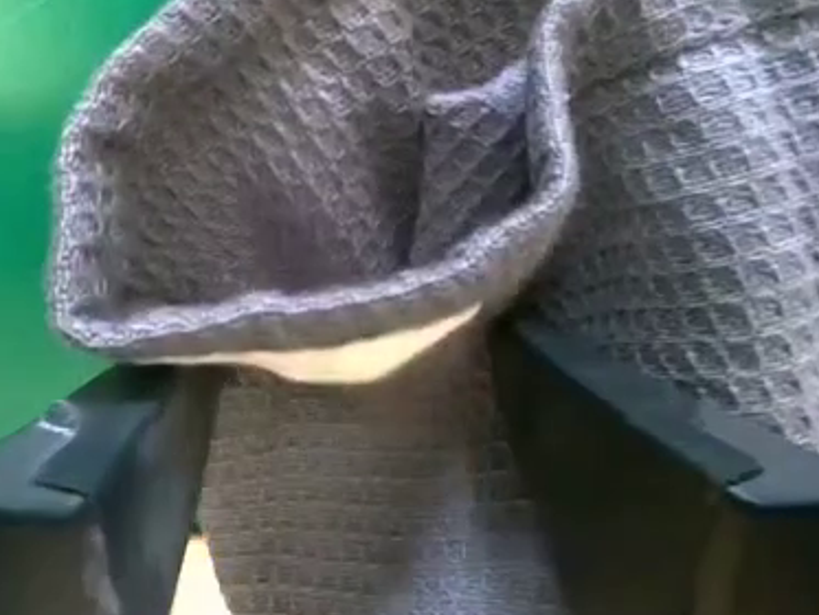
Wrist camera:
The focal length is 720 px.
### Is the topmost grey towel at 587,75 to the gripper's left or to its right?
right

